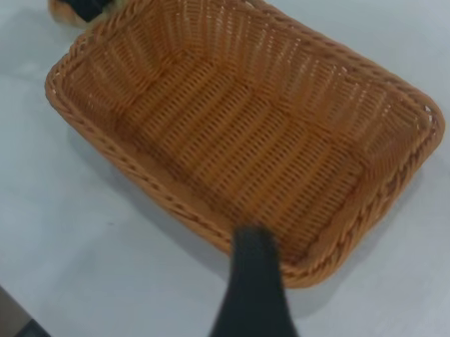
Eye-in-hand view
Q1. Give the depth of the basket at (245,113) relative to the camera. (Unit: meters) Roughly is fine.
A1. 0.58 meters.

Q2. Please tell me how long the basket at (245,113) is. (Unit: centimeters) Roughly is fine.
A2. 30 centimeters.

